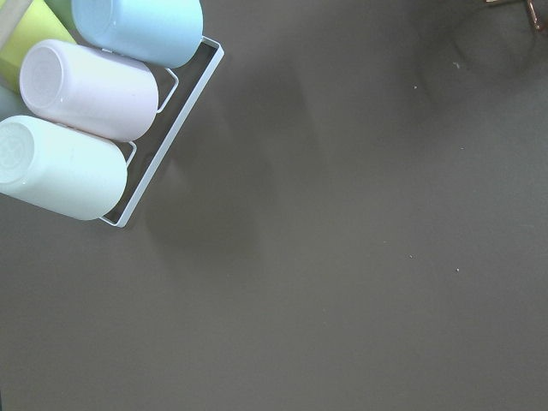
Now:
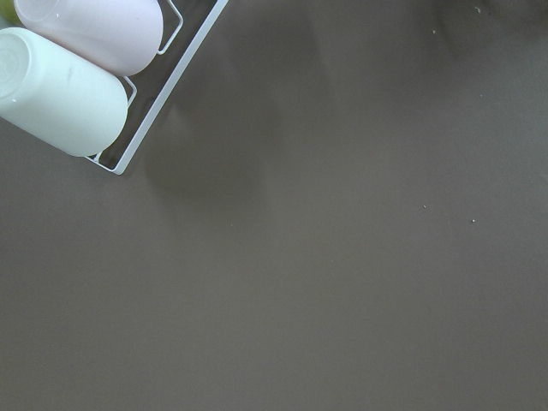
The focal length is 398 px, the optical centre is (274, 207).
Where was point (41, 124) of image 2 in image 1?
[47, 200]
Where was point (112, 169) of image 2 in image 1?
[115, 224]
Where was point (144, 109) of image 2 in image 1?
[144, 164]
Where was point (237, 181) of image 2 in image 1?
[232, 233]
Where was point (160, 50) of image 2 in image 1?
[158, 109]
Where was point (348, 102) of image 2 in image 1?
[336, 155]
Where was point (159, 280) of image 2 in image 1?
[160, 329]
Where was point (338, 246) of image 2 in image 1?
[329, 295]
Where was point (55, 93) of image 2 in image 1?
[59, 173]
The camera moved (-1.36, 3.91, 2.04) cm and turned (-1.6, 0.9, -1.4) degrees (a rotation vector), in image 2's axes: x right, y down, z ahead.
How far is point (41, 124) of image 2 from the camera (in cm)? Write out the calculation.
In image 1: (47, 200)
Lens distortion: small
Without the rotation = (47, 200) rotated by (1.6, -0.9, 1.4) degrees = (39, 183)
Disparity in y = 183 - 124 = 59 px
Pixels from centre = 183 - 207 = -24 px
Depth = (focal length · move down - pixels from centre · move ahead) / disparity = (398 · 3.91 - (-24) · 2.04) / 59 = (1556.18 - (-48.96)) / 59 = 1605.14 / 59 = 27.2 cm
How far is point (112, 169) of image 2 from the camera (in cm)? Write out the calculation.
In image 1: (115, 224)
Lens distortion: small
Without the rotation = (115, 224) rotated by (1.6, -0.9, 1.4) degrees = (108, 209)
Disparity in y = 209 - 169 = 40 px
Pixels from centre = 209 - 207 = 2 px
Depth = (focal length · move down - pixels from centre · move ahead) / disparity = (398 · 3.91 - 2 · 2.04) / 40 = (1556.18 - 4.08) / 40 = 1552.1 / 40 = 38.8 cm
